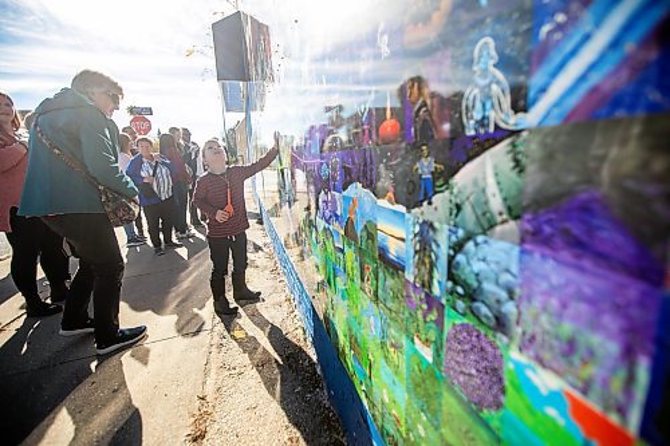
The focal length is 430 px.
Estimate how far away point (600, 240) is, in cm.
76.8
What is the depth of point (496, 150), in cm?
89.4
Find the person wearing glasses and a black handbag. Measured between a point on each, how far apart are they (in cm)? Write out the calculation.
Person wearing glasses: at (83, 201), depth ≈ 231.8 cm
Black handbag: at (107, 196), depth ≈ 239.7 cm
Offset across the image ≈ 9.5 cm
Depth offset = 239.7 − 231.8 = 7.9 cm
Total distance = √(offset across the image² + depth offset²) = √(9.5² + 7.9²) = 12.4 cm
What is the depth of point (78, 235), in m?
2.355
